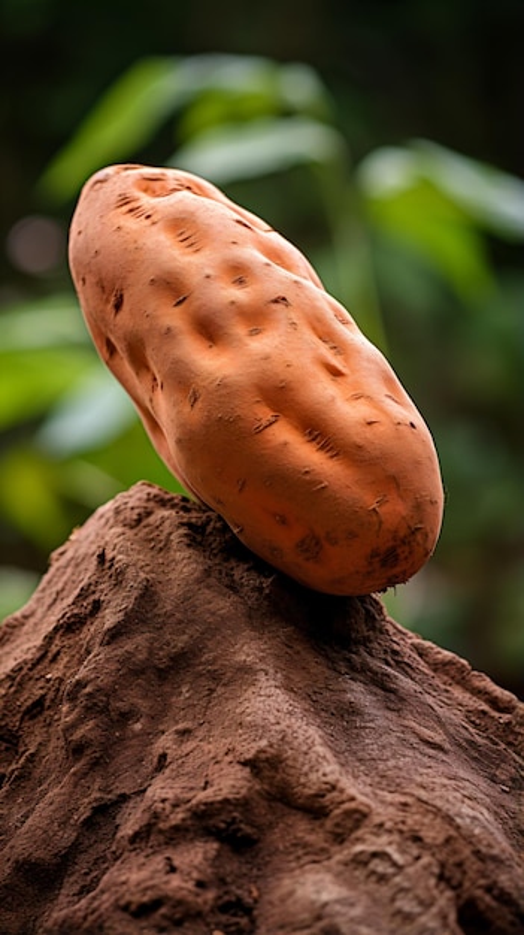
Operator: Is the sweet potato more than 800 mm from where the picture was taken?
Robot: No
Operator: how far between point x=75, y=775 and the sweet potato at pixel x=256, y=380
Robot: Roughly 124 mm
Operator: How far is it from the green leaf at pixel x=161, y=102 over to point x=276, y=732?
Robot: Roughly 503 mm
Operator: Is the camera closer to point x=75, y=775 than to the green leaf at pixel x=161, y=102?
Robot: Yes
Operator: How far into the scene is point x=81, y=795, counting from the camera?
Robot: Roughly 550 mm
Operator: Is point x=276, y=732 located more distant from the camera compared to point x=52, y=357?
Robot: No
